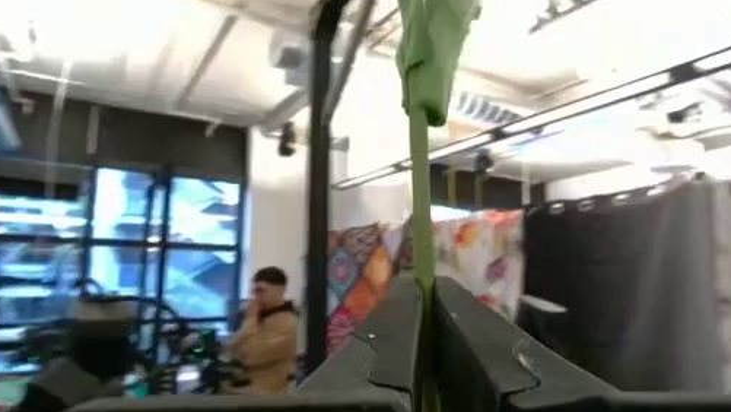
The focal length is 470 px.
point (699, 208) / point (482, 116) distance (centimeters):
215
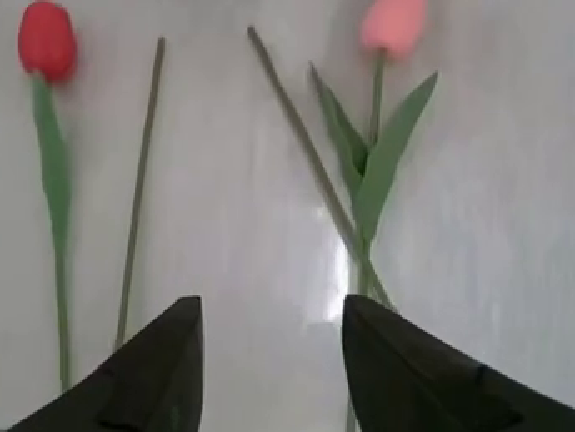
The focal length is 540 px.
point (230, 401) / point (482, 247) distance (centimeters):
17
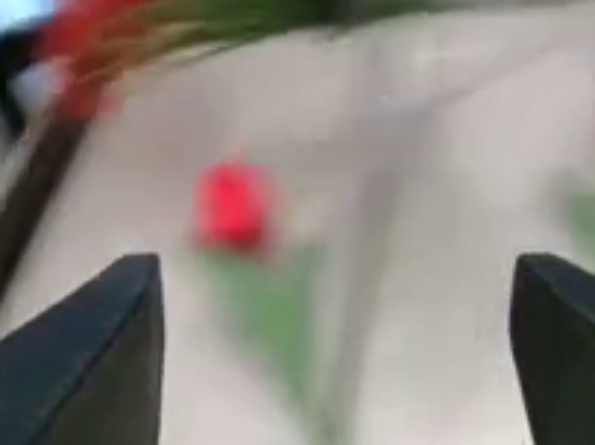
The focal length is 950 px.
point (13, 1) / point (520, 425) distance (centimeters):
254
